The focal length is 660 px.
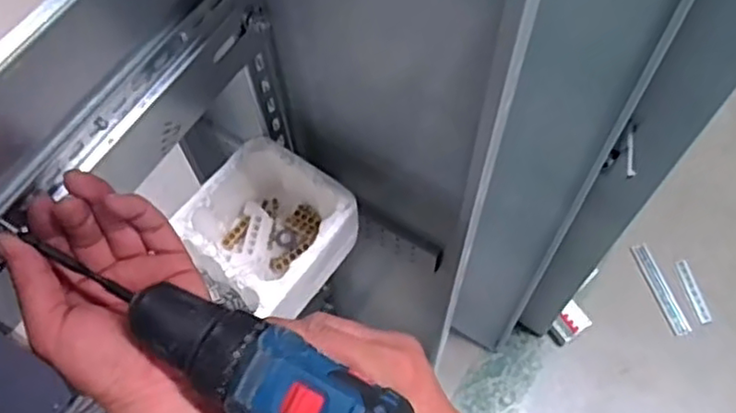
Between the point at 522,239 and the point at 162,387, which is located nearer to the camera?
the point at 162,387

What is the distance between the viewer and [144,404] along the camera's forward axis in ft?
1.14

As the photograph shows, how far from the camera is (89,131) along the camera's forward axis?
0.40m

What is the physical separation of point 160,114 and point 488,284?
39.23 inches

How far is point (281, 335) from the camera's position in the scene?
33.2 centimetres

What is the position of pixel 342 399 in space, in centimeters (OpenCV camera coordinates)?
(-1.2, 9.0, 30.9)

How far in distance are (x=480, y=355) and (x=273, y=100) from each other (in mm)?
1027

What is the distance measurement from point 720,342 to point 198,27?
144.4 cm

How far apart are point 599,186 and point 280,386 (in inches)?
31.52

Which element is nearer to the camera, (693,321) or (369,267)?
(369,267)

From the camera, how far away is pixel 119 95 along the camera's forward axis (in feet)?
1.35

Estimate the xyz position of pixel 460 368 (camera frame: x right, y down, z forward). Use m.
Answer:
(0.204, 0.357, 1.460)

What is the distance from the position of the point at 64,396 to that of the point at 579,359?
1.29 m

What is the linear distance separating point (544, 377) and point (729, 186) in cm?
64.1

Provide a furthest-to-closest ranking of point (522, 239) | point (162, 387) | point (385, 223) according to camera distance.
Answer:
point (522, 239), point (385, 223), point (162, 387)

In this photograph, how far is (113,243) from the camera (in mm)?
400

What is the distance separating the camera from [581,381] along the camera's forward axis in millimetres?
1467

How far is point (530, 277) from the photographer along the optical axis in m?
1.29

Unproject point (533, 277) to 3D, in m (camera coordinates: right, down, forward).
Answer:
(0.319, 0.136, 1.278)

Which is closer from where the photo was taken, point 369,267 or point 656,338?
point 369,267

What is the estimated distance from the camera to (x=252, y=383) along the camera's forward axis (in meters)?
0.31

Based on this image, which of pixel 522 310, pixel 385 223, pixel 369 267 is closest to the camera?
pixel 385 223

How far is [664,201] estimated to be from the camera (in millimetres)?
1562
